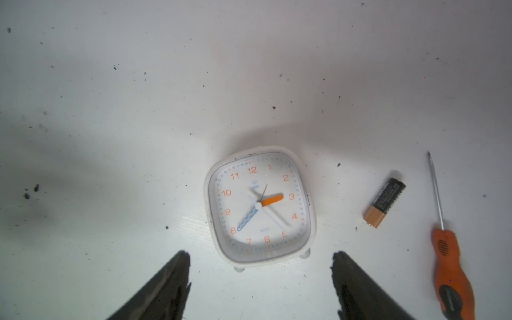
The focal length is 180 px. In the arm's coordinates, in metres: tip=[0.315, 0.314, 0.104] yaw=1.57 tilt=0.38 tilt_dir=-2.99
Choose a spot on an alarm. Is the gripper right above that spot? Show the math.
Alarm: pixel (260, 206)
Spot straight below the gripper: (263, 215)
Gap right in the picture ≈ -0.002 m
Gap up in the picture ≈ 0.008 m
Picture right, in the arm's axes = (cos(yaw), sin(yaw)) = (cos(1.57), sin(1.57)) = (0.001, 1.000)
Picture up, in the arm's axes = (-sin(yaw), cos(yaw)) = (-1.000, 0.001)
Move = gap right × picture right + gap up × picture up = -0.002 × (0.001, 1.000) + 0.008 × (-1.000, 0.001) = (-0.008, -0.002) m
Target = tip + move = (0.315, 0.314) + (-0.008, -0.002) = (0.307, 0.312) m
Distance to move = √((-0.008)² + (-0.002)²) = 0.008 m
Lined up (within 0.02 m)? 0.008 < 0.02, so yes
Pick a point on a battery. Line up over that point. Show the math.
Battery: pixel (384, 203)
Spot straight below the gripper: (263, 215)
Gap right in the picture ≈ 0.116 m
Gap up in the picture ≈ 0.005 m
Picture right, in the arm's axes = (cos(yaw), sin(yaw)) = (cos(1.57), sin(1.57)) = (0.001, 1.000)
Picture up, in the arm's axes = (-sin(yaw), cos(yaw)) = (-1.000, 0.001)
Move = gap right × picture right + gap up × picture up = 0.116 × (0.001, 1.000) + 0.005 × (-1.000, 0.001) = (-0.005, 0.116) m
Target = tip + move = (0.315, 0.314) + (-0.005, 0.116) = (0.310, 0.430) m
Distance to move = √((-0.005)² + 0.116²) = 0.116 m
Already lined up (within 0.02 m)? 0.116 ≥ 0.02, so no
